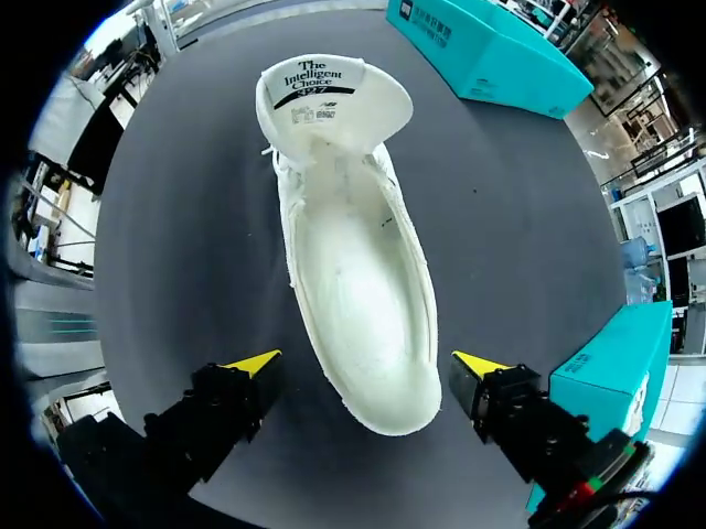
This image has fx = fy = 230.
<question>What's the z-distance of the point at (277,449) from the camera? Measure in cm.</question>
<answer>Around 18.0 cm.</answer>
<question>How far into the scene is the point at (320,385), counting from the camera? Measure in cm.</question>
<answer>Around 19.5 cm.</answer>
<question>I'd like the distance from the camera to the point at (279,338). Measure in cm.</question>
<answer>Around 19.7 cm.</answer>
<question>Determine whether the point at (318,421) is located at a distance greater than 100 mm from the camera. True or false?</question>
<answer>True.</answer>
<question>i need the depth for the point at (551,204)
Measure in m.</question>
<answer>Around 0.246 m.</answer>
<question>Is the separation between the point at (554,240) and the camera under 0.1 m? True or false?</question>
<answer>False.</answer>
